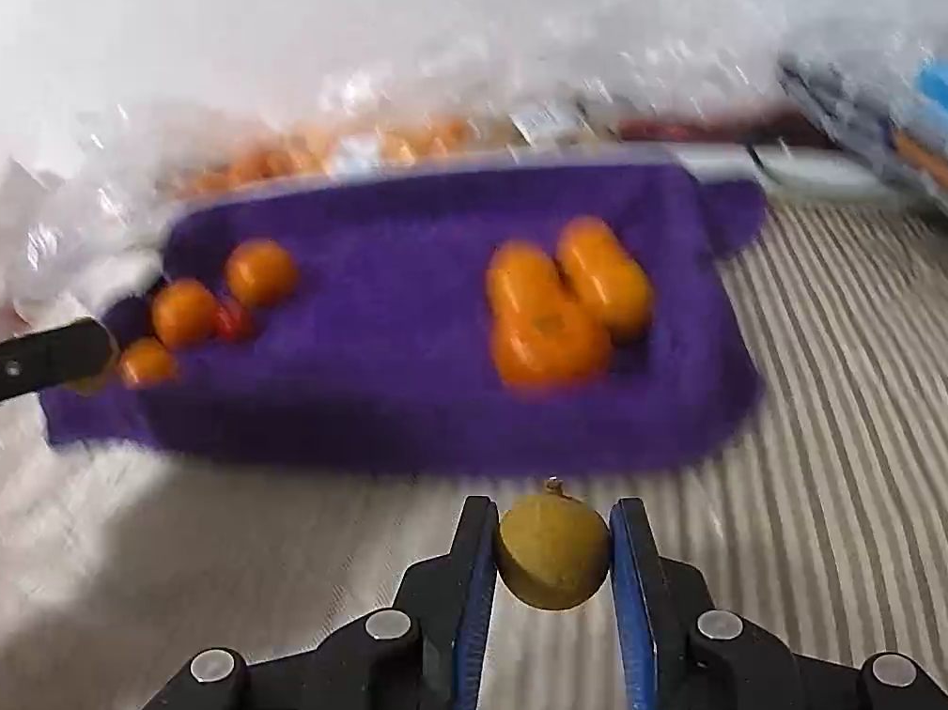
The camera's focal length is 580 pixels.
<question>which direction does the purple towel at pixel 675,392 need to be dragged to reach the red cherry tomato at pixel 231,319, right or left?</question>
<answer>left</answer>
<question>The purple towel at pixel 675,392 is the target. Does the small yellow-brown round fruit at pixel 554,540 need to go farther from the camera or closer to it to reach it? Answer with one word.</question>
<answer>farther</answer>
<question>Looking at the gripper camera image, is the small yellow-brown round fruit at pixel 554,540 wider than 0.5 inches? Return a boolean.</question>
<answer>true</answer>
<question>The red cherry tomato at pixel 231,319 doesn't move, so does the small yellow-brown round fruit at pixel 554,540 have to travel farther from the camera or closer to the camera to get to it?</question>
<answer>farther</answer>
<question>To head to the small yellow-brown round fruit at pixel 554,540, should the red cherry tomato at pixel 231,319 move down or up in the image?</question>
<answer>down</answer>
